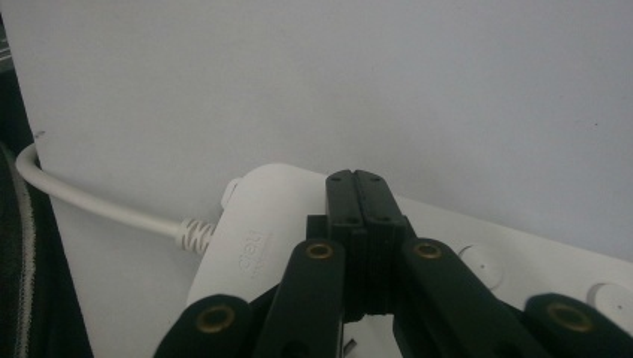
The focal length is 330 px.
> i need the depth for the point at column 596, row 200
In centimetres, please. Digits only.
14.9
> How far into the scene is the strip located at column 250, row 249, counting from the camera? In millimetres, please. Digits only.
109
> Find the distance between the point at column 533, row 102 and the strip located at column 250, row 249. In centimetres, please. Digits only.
16.3
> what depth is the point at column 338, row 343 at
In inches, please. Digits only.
2.0
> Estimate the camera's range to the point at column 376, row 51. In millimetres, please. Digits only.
182
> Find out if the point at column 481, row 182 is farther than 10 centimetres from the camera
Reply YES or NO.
YES
